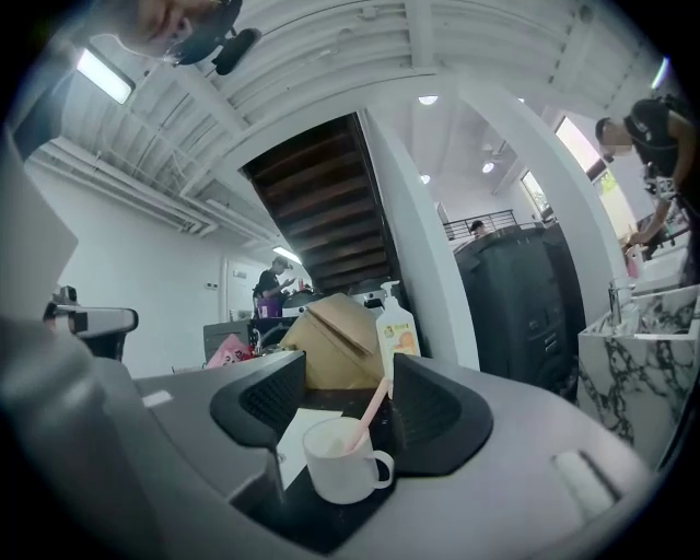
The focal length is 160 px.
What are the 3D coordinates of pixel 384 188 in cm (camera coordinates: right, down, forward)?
(36.0, -96.2, 168.0)

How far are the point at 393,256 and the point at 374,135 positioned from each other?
157.8 centimetres

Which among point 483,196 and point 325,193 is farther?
point 483,196

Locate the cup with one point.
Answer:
(341, 463)

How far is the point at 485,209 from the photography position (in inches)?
210.92

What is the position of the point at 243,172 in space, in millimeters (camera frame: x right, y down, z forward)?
(-1157, -1106, 1404)

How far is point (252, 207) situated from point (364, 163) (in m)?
1.70

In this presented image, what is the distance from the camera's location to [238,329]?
2.593 ft

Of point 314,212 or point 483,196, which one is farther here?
point 483,196

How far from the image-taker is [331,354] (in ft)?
1.63

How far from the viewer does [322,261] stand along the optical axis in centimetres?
237.1

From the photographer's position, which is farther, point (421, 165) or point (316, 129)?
point (421, 165)

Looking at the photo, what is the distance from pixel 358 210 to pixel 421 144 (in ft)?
15.05

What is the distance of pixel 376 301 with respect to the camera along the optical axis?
1.49 m

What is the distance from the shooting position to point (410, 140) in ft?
13.15

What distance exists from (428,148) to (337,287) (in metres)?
5.34

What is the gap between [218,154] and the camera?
1078 mm

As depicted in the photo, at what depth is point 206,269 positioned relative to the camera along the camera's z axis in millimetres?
2060
